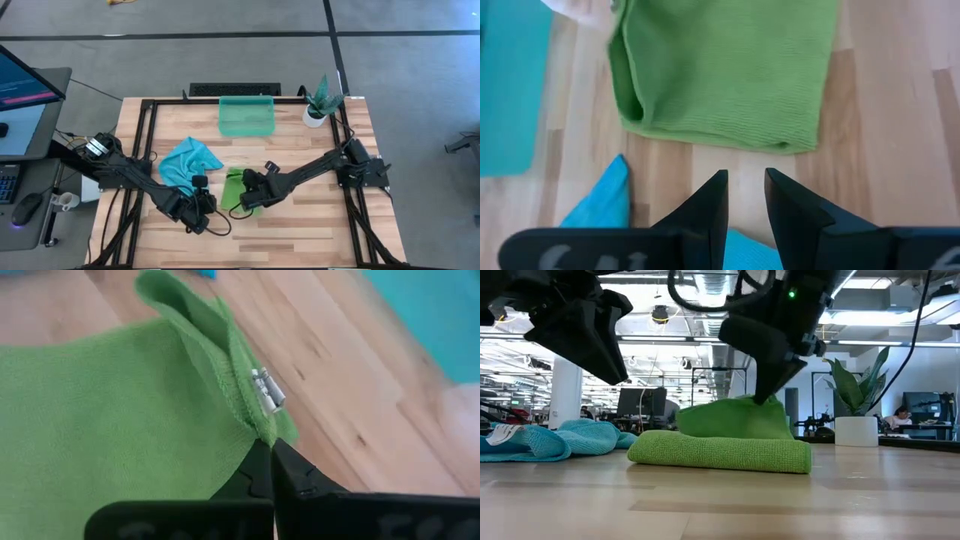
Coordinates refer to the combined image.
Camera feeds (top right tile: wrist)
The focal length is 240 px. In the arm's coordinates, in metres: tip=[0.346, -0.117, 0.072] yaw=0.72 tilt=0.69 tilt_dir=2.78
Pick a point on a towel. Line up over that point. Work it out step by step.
Towel: pixel (727, 75)
Spot straight below the gripper: (775, 187)
Gap right in the picture ~ -0.035 m
Gap up in the picture ~ 0.097 m
Picture right, in the arm's axes = (cos(yaw), sin(yaw)) = (cos(0.72), sin(0.72)) = (0.752, 0.659)
Picture up, in the arm's axes = (-sin(yaw), cos(yaw)) = (-0.659, 0.752)
Move = gap right * picture right + gap up * picture up = -0.035 * (0.752, 0.659) + 0.097 * (-0.659, 0.752) = (-0.090, 0.050) m
Goal = tip + move = (0.346, -0.117) + (-0.090, 0.050) = (0.256, -0.067) m
Length of the move = sqrt((-0.090)**2 + 0.050**2) = 0.103 m
Already lined up (within 0.02 m)? 0.103 >= 0.02, so no
